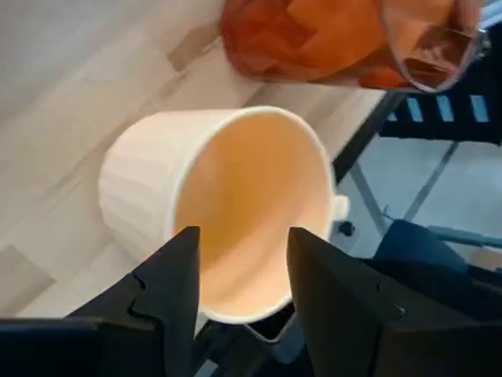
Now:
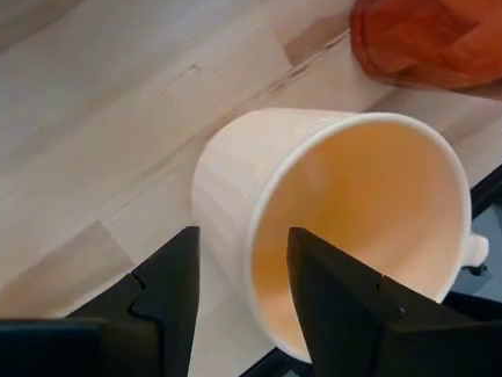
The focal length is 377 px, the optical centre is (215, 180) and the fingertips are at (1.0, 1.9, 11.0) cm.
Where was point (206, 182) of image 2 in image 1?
[116, 188]
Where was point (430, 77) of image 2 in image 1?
[290, 73]
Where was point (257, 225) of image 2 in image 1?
[172, 220]
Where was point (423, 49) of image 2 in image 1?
[282, 51]
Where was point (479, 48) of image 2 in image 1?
[322, 48]
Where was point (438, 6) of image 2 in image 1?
[288, 17]
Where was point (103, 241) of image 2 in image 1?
[19, 264]
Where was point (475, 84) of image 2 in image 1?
[324, 75]
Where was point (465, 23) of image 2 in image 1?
[309, 30]
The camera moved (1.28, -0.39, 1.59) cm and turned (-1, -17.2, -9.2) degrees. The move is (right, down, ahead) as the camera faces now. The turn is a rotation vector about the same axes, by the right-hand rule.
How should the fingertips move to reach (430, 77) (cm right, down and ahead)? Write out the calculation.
In image 1: (290, 73)
Lens distortion: small, but the point shifts too little to triangulate reliably
Estimated depth ≈ 17.0 cm
Right of the camera = (x − centre x) × depth ÷ focal length = (430 − 215) × 17.0 ÷ 377 = 9.7 cm
Down from the camera = (y − centre y) × depth ÷ focal length = (77 − 180) × 17.0 ÷ 377 = -4.6 cm
Offset = (right, down, depth) − fingertips = (9.7, -4.6, 17.0) − (1.0, 1.9, 11.0) = (8.7, -6.5, 6.0) cm
Is that point where the fingertips would close? no
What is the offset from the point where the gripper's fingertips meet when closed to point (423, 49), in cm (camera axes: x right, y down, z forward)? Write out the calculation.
In image 1: (282, 51)
Lens distortion: small, but the point shifts too little to triangulate reliably
Estimated depth ≈ 16.2 cm
Right of the camera = (x − centre x) × depth ÷ focal length = (423 − 215) × 16.2 ÷ 377 = 8.9 cm
Down from the camera = (y − centre y) × depth ÷ focal length = (49 − 180) × 16.2 ÷ 377 = -5.6 cm
Offset = (right, down, depth) − fingertips = (8.9, -5.6, 16.2) − (1.0, 1.9, 11.0) = (7.9, -7.5, 5.2) cm
Is that point where the fingertips would close? no
